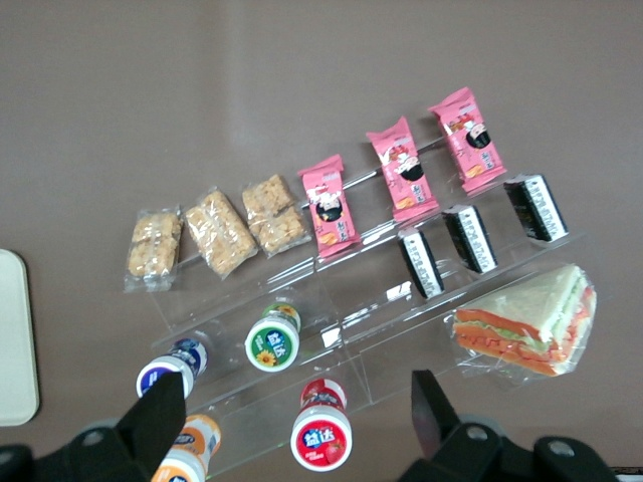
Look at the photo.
Input: depth from camera for the spot at <581, 140>
[A] 110.1 cm [B] 13.6 cm [C] 54.8 cm [D] 27.3 cm
Output: C
Input: Report the point-to-point distance between the spot at <347, 322> and the spot at <571, 249>.
[A] 34.3 cm [B] 48.8 cm
Output: A
Input: Say the depth of the spot at <561, 23>.
[A] 30.0 cm [B] 53.7 cm [C] 172.1 cm [D] 96.1 cm
Output: B
Input: Camera-to-spot at <197, 323> range?
[A] 109.1 cm [B] 207.1 cm [C] 57.5 cm
Output: C
Input: how far away is the spot at <440, 226> from the camera in this shot
[A] 28.6 cm [B] 53.9 cm [C] 8.0 cm [D] 15.1 cm
Output: B
Input: I want to know how far the spot at <619, 418> is from the camera.
[A] 30.5 cm [B] 16.1 cm [C] 57.9 cm [D] 109.8 cm
Output: C
Input: Give an estimate of the distance between the spot at <440, 226> and the spot at <581, 140>.
[A] 42.1 cm [B] 24.0 cm [C] 13.7 cm
Output: B
Input: Estimate the camera's range to the spot at <347, 322>.
[A] 33.9 cm [B] 57.4 cm [C] 20.0 cm
Output: B
